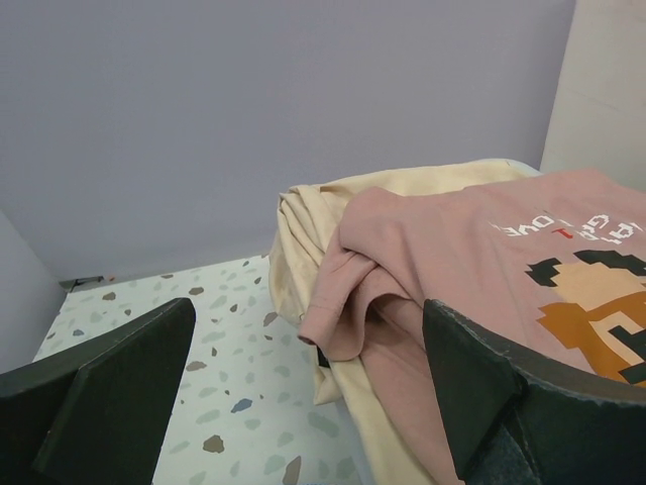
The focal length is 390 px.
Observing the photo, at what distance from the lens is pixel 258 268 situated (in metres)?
0.503

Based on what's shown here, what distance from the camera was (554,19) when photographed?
0.439 metres

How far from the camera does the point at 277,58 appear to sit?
42.0 cm

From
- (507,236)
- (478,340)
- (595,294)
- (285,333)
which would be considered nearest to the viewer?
(478,340)

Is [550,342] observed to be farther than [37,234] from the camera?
No

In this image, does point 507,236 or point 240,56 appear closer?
point 507,236

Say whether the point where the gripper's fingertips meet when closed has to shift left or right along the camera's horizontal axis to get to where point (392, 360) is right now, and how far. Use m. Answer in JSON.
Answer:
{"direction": "right", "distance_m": 0.043}

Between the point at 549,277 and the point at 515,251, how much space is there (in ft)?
0.089

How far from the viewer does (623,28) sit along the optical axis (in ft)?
1.497

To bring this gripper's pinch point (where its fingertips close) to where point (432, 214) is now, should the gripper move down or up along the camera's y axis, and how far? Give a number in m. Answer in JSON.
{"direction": "up", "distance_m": 0.047}

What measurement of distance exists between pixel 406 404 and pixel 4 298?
0.479 meters

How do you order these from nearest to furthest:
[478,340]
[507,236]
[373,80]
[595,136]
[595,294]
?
[478,340], [595,294], [507,236], [373,80], [595,136]

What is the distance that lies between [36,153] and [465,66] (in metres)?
0.503

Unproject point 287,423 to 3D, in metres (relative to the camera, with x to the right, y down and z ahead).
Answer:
(-0.036, 0.151, 0.332)

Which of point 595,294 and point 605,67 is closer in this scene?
point 595,294

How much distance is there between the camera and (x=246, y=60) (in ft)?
1.368

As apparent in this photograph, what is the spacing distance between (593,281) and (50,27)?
0.499m

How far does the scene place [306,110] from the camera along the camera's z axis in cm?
45.9

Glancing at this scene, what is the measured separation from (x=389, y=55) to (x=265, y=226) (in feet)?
0.870

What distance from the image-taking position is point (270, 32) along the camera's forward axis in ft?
1.326

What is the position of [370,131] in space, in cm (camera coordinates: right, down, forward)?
(5.1, -14.1, 48.7)

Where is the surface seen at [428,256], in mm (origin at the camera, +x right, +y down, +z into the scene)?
(54, 6, 215)

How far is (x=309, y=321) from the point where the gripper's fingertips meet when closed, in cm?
5.9

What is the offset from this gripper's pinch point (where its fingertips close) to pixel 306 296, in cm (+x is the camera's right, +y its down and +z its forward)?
(-0.7, 0.8, 10.5)

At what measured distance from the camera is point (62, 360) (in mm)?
89

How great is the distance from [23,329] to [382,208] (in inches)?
17.41

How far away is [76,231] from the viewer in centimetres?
50.6
